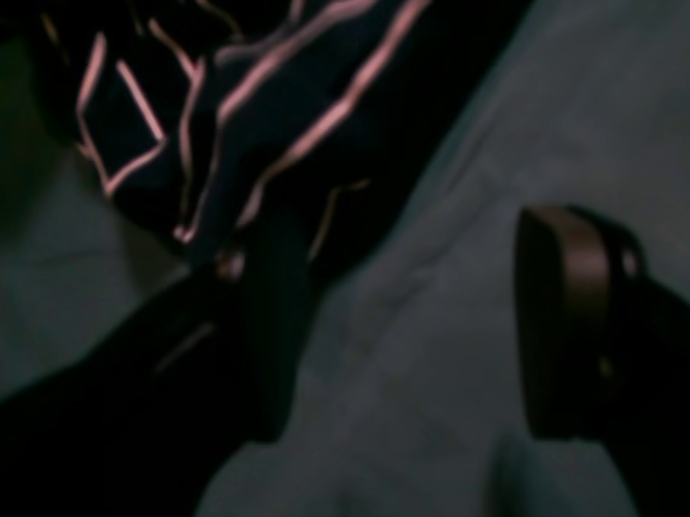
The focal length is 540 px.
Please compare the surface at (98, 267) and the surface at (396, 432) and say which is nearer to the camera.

the surface at (396, 432)

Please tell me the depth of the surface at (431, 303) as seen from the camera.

6.7 inches

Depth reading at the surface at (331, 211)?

7.6 inches

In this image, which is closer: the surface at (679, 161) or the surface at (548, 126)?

the surface at (679, 161)

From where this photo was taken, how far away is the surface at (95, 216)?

11.2 inches

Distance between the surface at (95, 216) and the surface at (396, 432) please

7.6 inches

